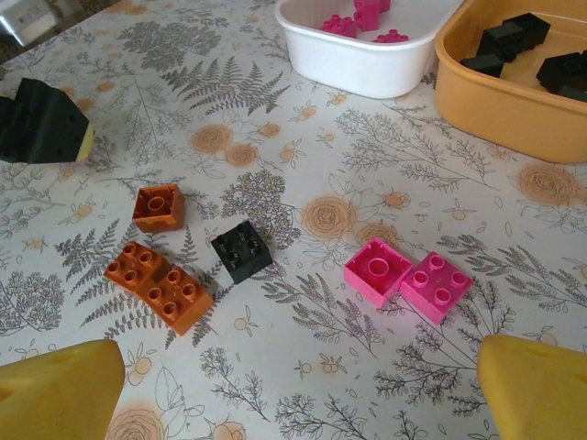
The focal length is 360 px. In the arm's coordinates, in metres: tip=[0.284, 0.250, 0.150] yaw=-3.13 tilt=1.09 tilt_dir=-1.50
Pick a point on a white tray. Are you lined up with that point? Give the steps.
White tray: pixel (378, 71)
Where the gripper would land if it went straight down: (323, 425)
Gap right in the image ~ 0.066 m
Gap up in the image ~ 0.270 m
Image right, in the arm's axes = (cos(yaw), sin(yaw)) = (cos(-3.13), sin(-3.13)) = (-1.000, -0.012)
Image up, in the arm's axes = (-sin(yaw), cos(yaw)) = (0.012, -1.000)
Move = gap right * image right + gap up * image up = 0.066 * (-1.000, -0.012) + 0.270 * (0.012, -1.000) = (-0.063, -0.271) m
New position = tip + move = (0.284, 0.250) + (-0.063, -0.271) = (0.221, -0.021) m
Distance to move = sqrt((-0.063)**2 + (-0.271)**2) = 0.278 m
Lined up (within 0.02 m)? 0.278 >= 0.02, so no
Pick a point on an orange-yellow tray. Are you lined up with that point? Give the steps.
Orange-yellow tray: pixel (508, 110)
Where the gripper would land if it went straight down: (323, 425)
Gap right in the image ~ 0.152 m
Gap up in the image ~ 0.197 m
Image right, in the arm's axes = (cos(yaw), sin(yaw)) = (cos(-3.13), sin(-3.13)) = (-1.000, -0.012)
Image up, in the arm's axes = (-sin(yaw), cos(yaw)) = (0.012, -1.000)
Move = gap right * image right + gap up * image up = 0.152 * (-1.000, -0.012) + 0.197 * (0.012, -1.000) = (-0.150, -0.199) m
New position = tip + move = (0.284, 0.250) + (-0.150, -0.199) = (0.134, 0.051) m
Distance to move = sqrt((-0.150)**2 + (-0.199)**2) = 0.249 m
Lined up (within 0.02 m)? 0.249 >= 0.02, so no
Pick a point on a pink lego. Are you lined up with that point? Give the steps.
Pink lego: pixel (435, 284)
Where the gripper would land if it went straight down: (323, 425)
Gap right in the image ~ 0.074 m
Gap up in the image ~ 0.072 m
Image right, in the arm's axes = (cos(yaw), sin(yaw)) = (cos(-3.13), sin(-3.13)) = (-1.000, -0.012)
Image up, in the arm's axes = (-sin(yaw), cos(yaw)) = (0.012, -1.000)
Move = gap right * image right + gap up * image up = 0.074 * (-1.000, -0.012) + 0.072 * (0.012, -1.000) = (-0.073, -0.073) m
New position = tip + move = (0.284, 0.250) + (-0.073, -0.073) = (0.211, 0.177) m
Distance to move = sqrt((-0.073)**2 + (-0.073)**2) = 0.103 m
Lined up (within 0.02 m)? 0.103 >= 0.02, so no
